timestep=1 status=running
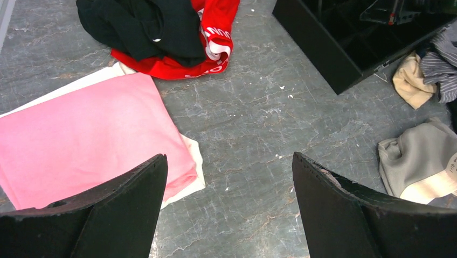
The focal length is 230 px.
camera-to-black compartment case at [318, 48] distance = 46.3 centimeters
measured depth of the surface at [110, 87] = 36.8 centimeters
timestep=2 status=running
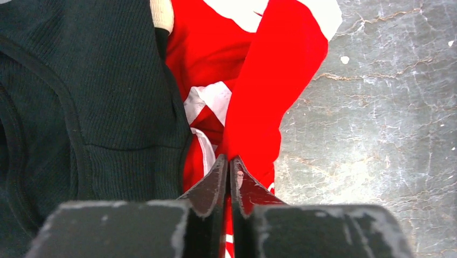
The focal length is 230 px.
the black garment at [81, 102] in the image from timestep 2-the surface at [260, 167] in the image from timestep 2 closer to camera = The black garment at [81, 102] in the image from timestep 2
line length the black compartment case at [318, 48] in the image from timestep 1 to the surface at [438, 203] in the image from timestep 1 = 37.0 centimeters
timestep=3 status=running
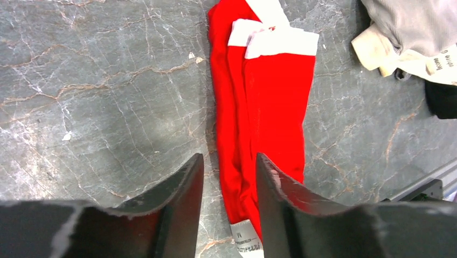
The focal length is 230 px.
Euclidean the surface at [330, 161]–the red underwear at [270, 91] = 14.2 centimeters
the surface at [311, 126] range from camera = 26.6 centimeters
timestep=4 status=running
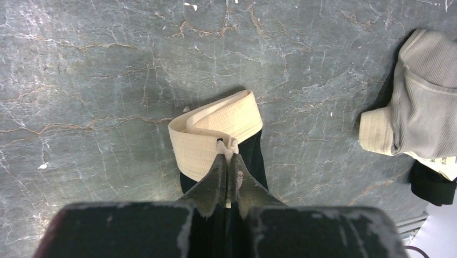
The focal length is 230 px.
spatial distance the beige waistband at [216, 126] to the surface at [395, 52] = 23.5 centimeters
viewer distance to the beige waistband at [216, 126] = 18.1 centimeters
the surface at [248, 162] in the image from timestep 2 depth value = 15.9 centimeters
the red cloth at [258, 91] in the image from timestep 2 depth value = 14.3 centimeters
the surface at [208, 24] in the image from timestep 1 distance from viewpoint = 39.9 centimeters
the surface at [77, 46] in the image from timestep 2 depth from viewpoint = 14.3 centimeters
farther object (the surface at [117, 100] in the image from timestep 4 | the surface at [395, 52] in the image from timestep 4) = The surface at [395, 52] in the image from timestep 4
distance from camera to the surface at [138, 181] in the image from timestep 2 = 14.4 centimeters
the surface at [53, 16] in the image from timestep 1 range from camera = 43.4 centimeters
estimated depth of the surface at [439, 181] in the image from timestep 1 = 39.6 centimeters
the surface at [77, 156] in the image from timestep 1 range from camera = 31.9 centimeters
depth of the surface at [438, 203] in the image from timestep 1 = 43.2 centimeters
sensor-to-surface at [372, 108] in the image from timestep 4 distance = 29.4 centimeters
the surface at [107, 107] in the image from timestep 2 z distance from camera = 13.6 centimeters
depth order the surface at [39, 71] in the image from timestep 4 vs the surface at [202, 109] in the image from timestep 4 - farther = The surface at [202, 109] in the image from timestep 4
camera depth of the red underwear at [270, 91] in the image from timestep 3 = 20.1 centimeters
